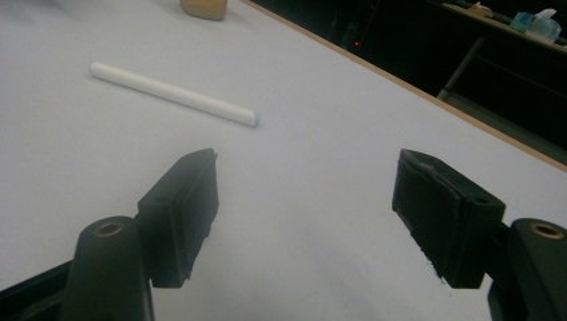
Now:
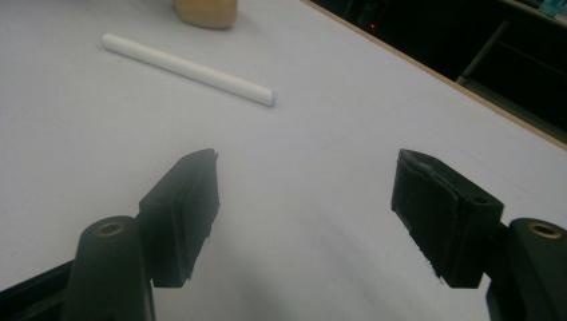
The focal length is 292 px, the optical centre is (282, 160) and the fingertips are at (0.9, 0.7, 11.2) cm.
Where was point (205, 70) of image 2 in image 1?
[189, 94]
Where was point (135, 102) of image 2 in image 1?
[123, 126]
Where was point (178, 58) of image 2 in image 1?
[163, 83]
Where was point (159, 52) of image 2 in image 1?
[145, 78]
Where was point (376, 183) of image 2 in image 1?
[364, 195]
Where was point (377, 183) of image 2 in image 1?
[365, 195]
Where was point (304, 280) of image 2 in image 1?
[297, 287]
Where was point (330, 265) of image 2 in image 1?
[323, 272]
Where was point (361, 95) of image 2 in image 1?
[344, 113]
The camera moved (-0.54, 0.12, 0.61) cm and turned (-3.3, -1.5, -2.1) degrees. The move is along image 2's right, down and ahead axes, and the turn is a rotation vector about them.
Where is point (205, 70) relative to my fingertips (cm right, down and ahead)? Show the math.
Match in image 1: (189, 94)
Lens distortion: small
With the camera's turn undone = (189, 94) rotated by (3.3, 1.5, 2.1) degrees = (199, 73)
Disparity in x = 199 − 205 = -6 px, too small to triangulate
Depth by eye ≈ 22.9 cm
Right of the camera = (x − centre x) × depth / focal length = (205 − 282) × 22.9 / 292 = -6.0 cm
Down from the camera = (y − centre y) × depth / focal length = (70 − 160) × 22.9 / 292 = -7.1 cm
From the fingertips = (right, down, depth) − fingertips = (-6.0, -7.1, 22.9) − (0.9, 0.7, 11.2) = (-6.9, -7.8, 11.7) cm
If I closed now, would that point be between the fingertips? no
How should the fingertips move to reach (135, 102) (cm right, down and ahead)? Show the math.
Match in image 1: (123, 126)
Lens distortion: small
With the camera's turn undone = (123, 126) rotated by (3.3, 1.5, 2.1) degrees = (133, 104)
Disparity in x = 133 − 135 = -2 px, too small to triangulate
Depth by eye ≈ 19.6 cm
Right of the camera = (x − centre x) × depth / focal length = (135 − 282) × 19.6 / 292 = -9.9 cm
Down from the camera = (y − centre y) × depth / focal length = (102 − 160) × 19.6 / 292 = -3.9 cm
From the fingertips = (right, down, depth) − fingertips = (-9.9, -3.9, 19.6) − (0.9, 0.7, 11.2) = (-10.8, -4.6, 8.4) cm
If I closed now, would that point be between the fingertips? no
